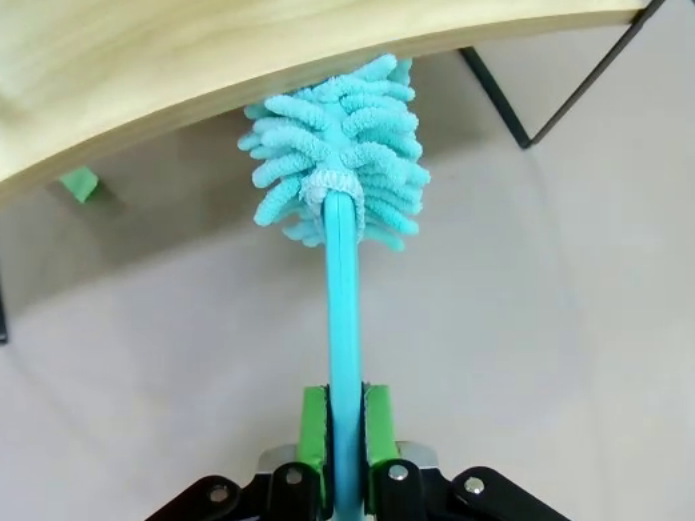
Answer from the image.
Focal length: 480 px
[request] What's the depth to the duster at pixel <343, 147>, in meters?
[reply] 0.151 meters.
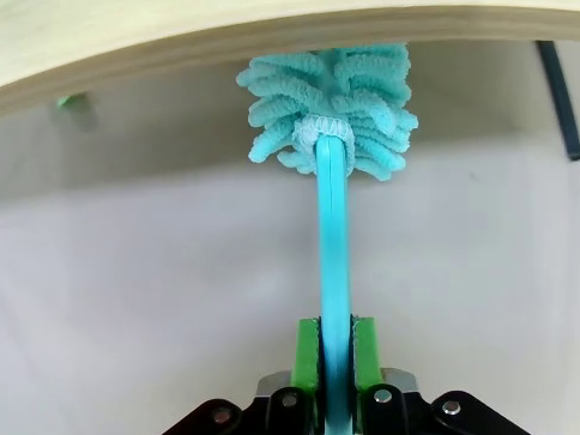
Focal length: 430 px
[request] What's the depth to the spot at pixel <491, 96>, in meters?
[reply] 0.224 meters.
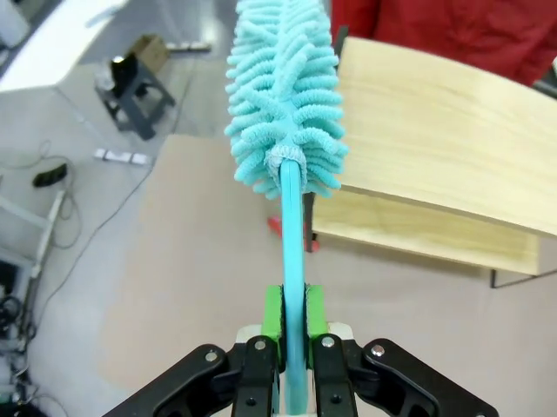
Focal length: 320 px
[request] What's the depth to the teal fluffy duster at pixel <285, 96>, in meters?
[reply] 0.144 meters.
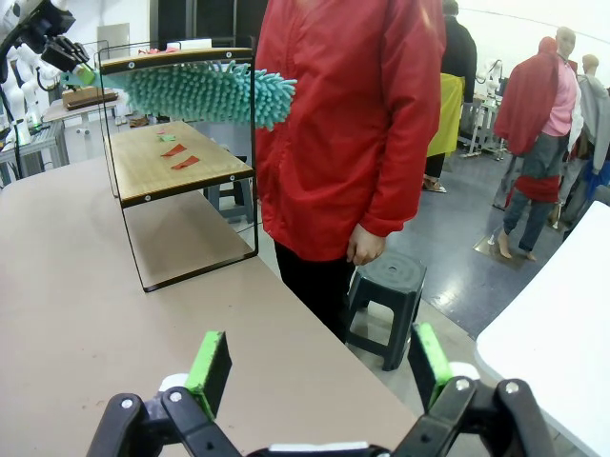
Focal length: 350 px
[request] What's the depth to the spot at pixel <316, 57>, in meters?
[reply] 0.575 meters.
